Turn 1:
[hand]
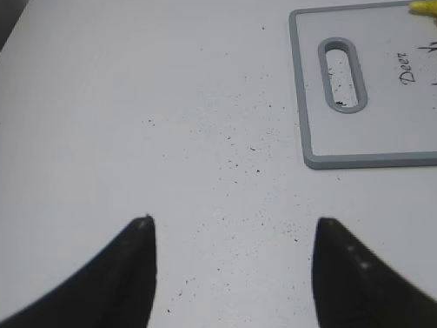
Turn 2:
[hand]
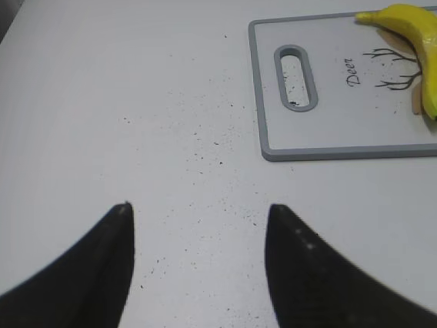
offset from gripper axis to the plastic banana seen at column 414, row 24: Right 25 cm and up 3 cm
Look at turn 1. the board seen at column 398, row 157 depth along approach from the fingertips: 25 cm
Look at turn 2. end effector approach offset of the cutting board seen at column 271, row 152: 25 cm
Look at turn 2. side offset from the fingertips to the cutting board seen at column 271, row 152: Right 8 cm
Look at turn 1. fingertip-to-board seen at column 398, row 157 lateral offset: Right 15 cm
